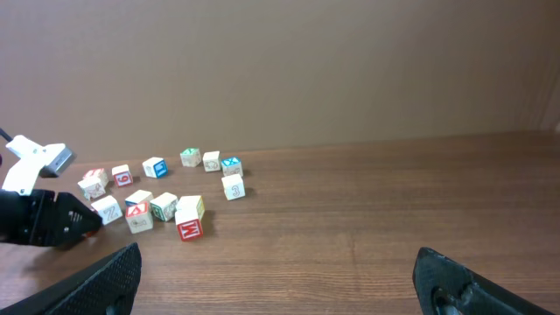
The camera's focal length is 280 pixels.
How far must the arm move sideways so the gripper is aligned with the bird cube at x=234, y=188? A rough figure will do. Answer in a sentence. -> Measured sideways from the fingers, the position of the bird cube at x=234, y=188 is 3 inches left.
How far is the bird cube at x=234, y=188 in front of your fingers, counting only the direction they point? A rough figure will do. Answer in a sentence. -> The gripper's remaining advance to be level with the bird cube at x=234, y=188 is 13 inches.
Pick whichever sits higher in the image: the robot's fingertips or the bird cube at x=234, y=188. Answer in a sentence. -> In the image, the bird cube at x=234, y=188 appears higher than the robot's fingertips.
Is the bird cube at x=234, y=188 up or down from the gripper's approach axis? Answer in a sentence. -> For pointing at the bird cube at x=234, y=188, the required vertical shift in gripper coordinates is down.
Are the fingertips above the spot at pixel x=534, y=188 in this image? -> No.
